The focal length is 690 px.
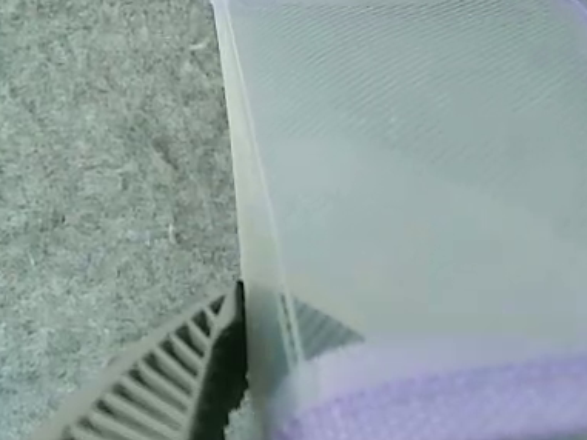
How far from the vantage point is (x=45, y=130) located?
10.14 inches

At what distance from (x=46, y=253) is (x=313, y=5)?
0.134 meters

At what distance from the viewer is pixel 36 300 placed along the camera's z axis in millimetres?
263

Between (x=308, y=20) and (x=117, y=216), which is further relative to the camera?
(x=117, y=216)

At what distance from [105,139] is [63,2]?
0.171 feet

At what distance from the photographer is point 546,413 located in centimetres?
8.7

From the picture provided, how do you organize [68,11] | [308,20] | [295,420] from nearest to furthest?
[295,420] → [308,20] → [68,11]

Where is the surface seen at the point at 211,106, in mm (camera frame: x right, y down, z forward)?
(-31, -43, 261)

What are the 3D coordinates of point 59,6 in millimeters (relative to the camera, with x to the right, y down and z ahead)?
(-86, -78, 254)

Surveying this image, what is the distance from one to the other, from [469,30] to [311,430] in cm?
17.0

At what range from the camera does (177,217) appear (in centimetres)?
26.4

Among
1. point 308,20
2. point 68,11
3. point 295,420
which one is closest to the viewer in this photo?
point 295,420

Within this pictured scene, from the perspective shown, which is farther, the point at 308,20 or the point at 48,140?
the point at 48,140

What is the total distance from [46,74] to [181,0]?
0.056 meters

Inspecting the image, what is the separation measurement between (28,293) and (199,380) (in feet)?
0.590

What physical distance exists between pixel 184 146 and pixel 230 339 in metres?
0.152

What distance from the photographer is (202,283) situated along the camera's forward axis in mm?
266

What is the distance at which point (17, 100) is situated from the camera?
25.6 centimetres

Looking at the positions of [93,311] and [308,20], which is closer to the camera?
[308,20]

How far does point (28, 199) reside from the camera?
25.9cm

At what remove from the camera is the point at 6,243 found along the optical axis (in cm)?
26.0

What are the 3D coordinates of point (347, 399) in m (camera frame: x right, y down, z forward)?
(0.007, 0.023, 0.088)

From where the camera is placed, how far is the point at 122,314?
26.6 cm
